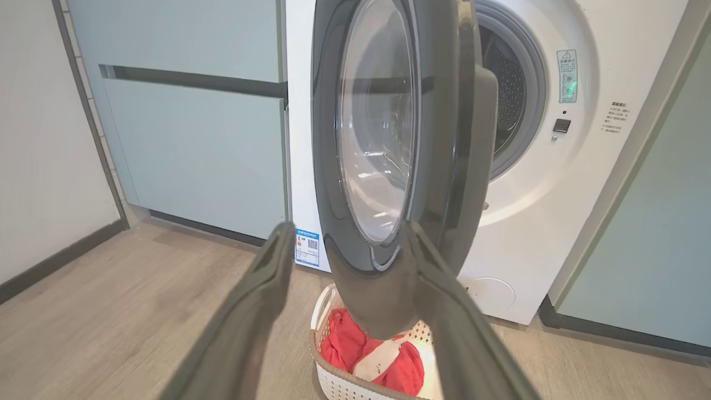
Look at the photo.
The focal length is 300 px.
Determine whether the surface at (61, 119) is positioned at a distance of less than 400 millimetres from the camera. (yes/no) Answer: no
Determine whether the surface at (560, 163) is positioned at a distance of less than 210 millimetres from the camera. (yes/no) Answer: no
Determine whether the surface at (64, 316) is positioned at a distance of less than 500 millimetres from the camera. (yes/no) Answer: no
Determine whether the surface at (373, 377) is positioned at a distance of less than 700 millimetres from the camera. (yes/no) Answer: yes
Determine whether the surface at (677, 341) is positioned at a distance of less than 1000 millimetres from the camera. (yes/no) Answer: yes
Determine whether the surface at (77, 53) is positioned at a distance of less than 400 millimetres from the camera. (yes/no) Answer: no
